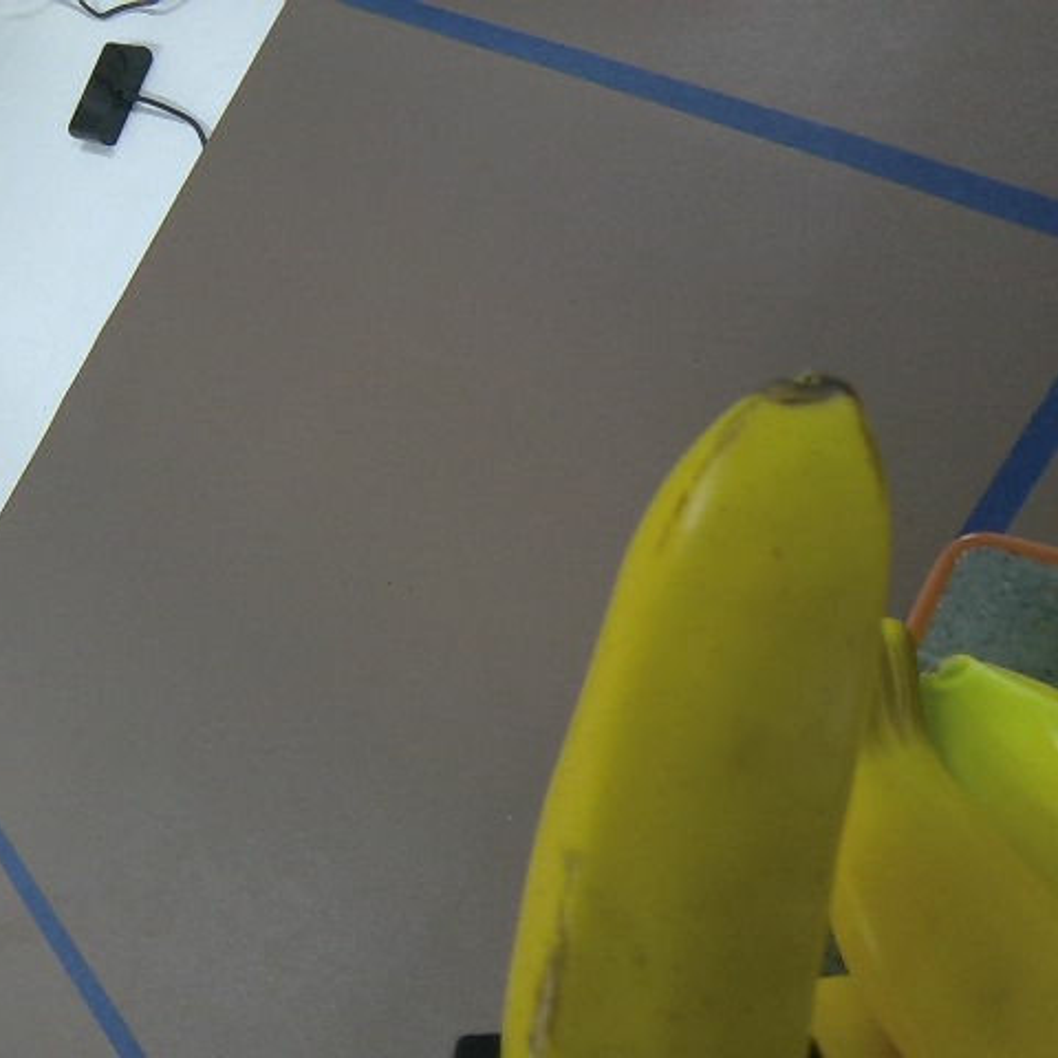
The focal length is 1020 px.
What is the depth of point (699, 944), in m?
0.12
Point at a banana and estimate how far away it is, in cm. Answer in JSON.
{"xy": [668, 935], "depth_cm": 12.2}
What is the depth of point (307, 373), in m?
0.42
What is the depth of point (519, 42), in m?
0.40
